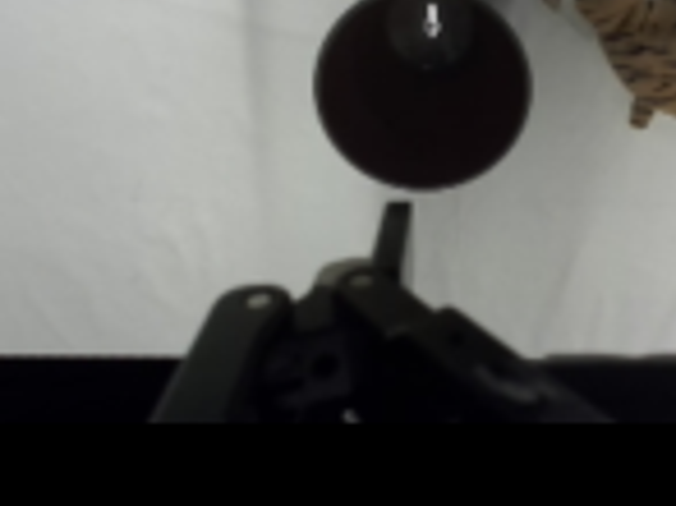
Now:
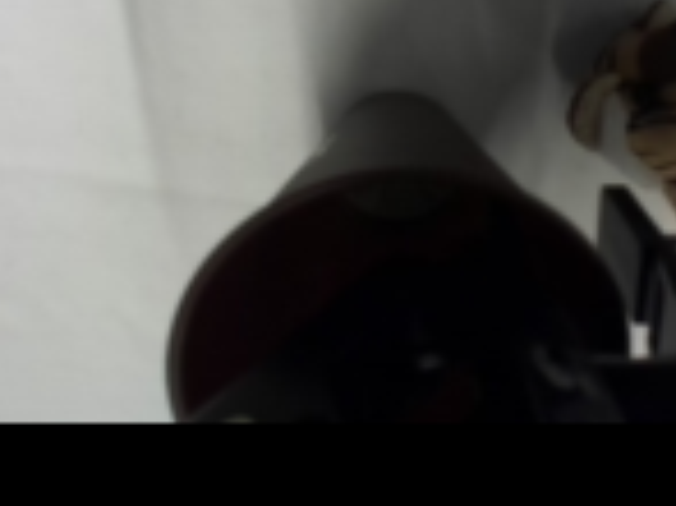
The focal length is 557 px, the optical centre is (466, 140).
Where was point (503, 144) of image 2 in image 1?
[501, 12]
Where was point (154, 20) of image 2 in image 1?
out of view
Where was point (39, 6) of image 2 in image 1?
out of view
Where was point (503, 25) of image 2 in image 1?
out of view
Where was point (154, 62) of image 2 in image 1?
out of view
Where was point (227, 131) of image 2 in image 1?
out of view
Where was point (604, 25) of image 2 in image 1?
out of view
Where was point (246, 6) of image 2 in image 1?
out of view
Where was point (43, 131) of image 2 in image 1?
out of view
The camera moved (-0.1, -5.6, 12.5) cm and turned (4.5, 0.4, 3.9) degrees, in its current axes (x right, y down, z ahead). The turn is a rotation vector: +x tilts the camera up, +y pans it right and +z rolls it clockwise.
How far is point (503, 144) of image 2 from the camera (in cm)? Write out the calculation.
Same point in image 1: (501, 12)
Lens distortion: small
Corrected for the turn = (501, 12) rotated by (-4.5, -0.4, -3.9) degrees = (489, 55)
Disparity in y = 55 − 144 = -89 px
Pixels from centre = 55 − 140 = -85 px
Depth = (focal length × move down − pixels from centre × move ahead) ÷ disparity = (557 × (-5.6) − (-85) × 12.5) ÷ (-89) = (-3119.2 − (-1062.5)) ÷ (-89) = -2056.7 ÷ (-89) = 23.1 cm
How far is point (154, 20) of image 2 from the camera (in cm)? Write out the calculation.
Same point in image 1: out of view, so can't triangulate
Depth by eye ≈ 21.0 cm
